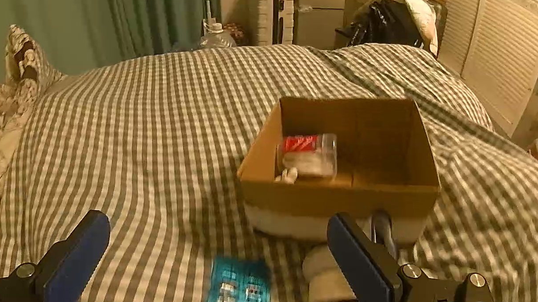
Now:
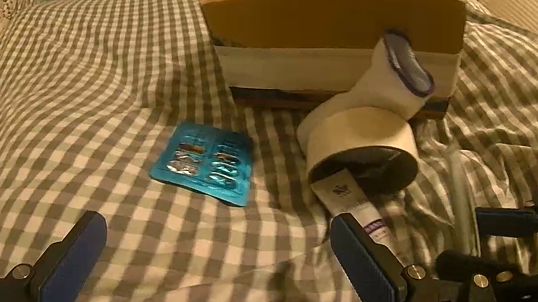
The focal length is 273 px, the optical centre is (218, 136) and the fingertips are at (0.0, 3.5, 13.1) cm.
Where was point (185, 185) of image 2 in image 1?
out of view
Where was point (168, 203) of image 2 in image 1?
out of view
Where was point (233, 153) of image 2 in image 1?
[257, 283]
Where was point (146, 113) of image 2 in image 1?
[188, 248]
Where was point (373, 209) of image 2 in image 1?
out of view
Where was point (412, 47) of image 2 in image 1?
[392, 222]
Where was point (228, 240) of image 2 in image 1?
out of view
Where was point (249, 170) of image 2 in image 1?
[269, 297]
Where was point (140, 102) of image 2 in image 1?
[178, 230]
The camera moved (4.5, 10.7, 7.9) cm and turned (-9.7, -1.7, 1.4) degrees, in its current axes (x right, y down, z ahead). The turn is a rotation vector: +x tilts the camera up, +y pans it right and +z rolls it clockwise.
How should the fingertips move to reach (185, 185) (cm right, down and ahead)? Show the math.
In image 1: out of view, so can't triangulate
Depth by eye ≈ 17.6 cm
Right of the camera = (x − centre x) × depth / focal length = (185 − 218) × 17.6 / 273 = -2.1 cm
Down from the camera = (y − centre y) × depth / focal length = (185 − 136) × 17.6 / 273 = 3.2 cm
From the fingertips = (right, down, depth) − fingertips = (-2.1, 3.2, 17.6) − (0.0, 3.5, 13.1) = (-2.1, -0.3, 4.5) cm
If I closed now, would that point be between the fingertips? no
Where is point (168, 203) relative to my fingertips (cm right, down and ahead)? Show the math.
In image 1: out of view, so can't triangulate
Depth by eye ≈ 15.6 cm
Right of the camera = (x − centre x) × depth / focal length = (168 − 218) × 15.6 / 273 = -2.9 cm
Down from the camera = (y − centre y) × depth / focal length = (203 − 136) × 15.6 / 273 = 3.8 cm
From the fingertips = (right, down, depth) − fingertips = (-2.9, 3.8, 15.6) − (0.0, 3.5, 13.1) = (-2.9, 0.3, 2.5) cm
If I closed now, would that point be between the fingertips? no
